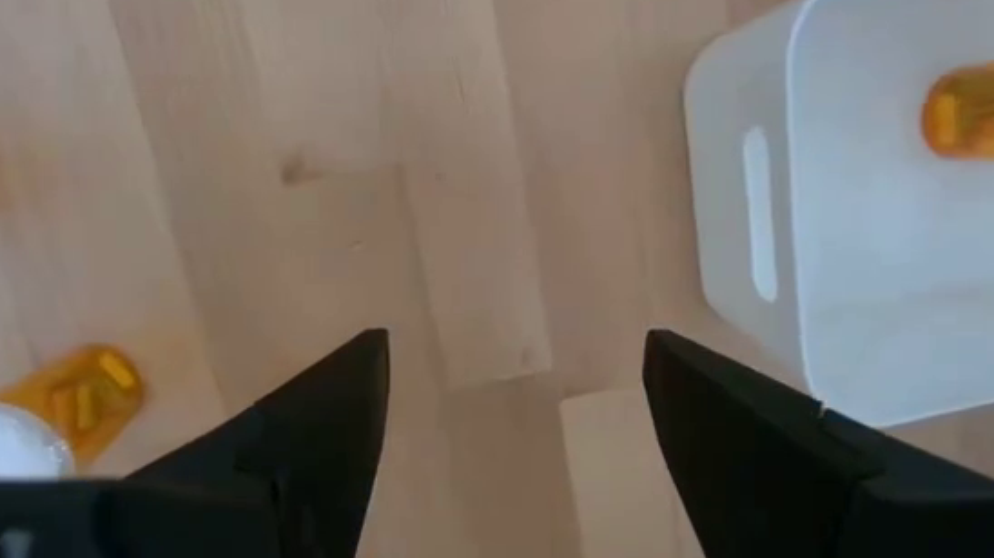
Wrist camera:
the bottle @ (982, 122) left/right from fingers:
193 mm right
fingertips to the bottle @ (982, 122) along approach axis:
135 mm
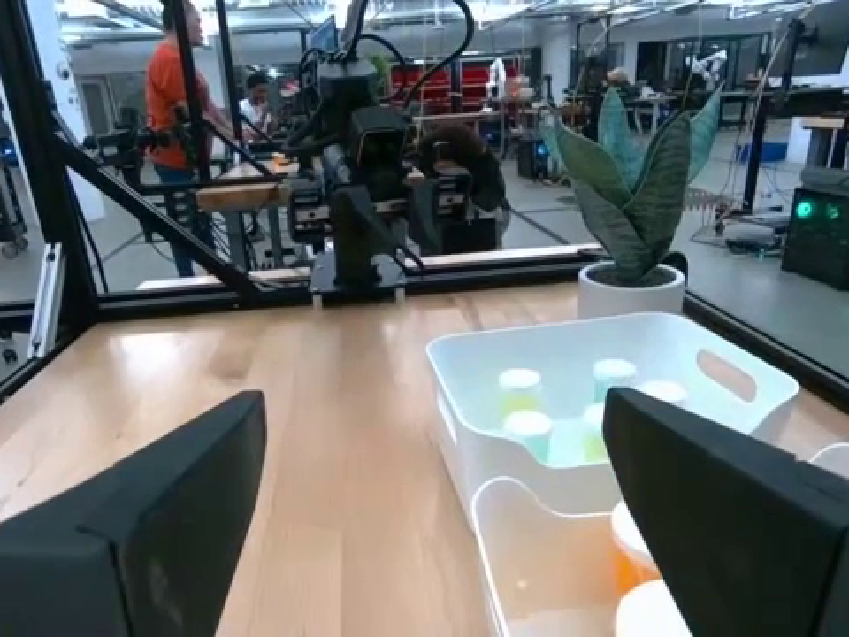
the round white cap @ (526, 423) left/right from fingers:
66 mm right
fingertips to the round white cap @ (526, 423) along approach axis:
189 mm
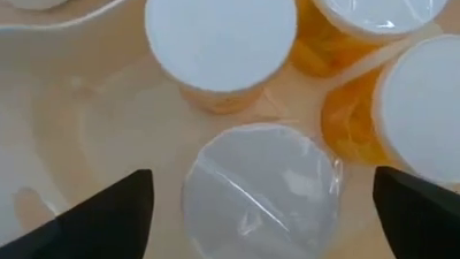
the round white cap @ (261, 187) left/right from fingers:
2 mm left
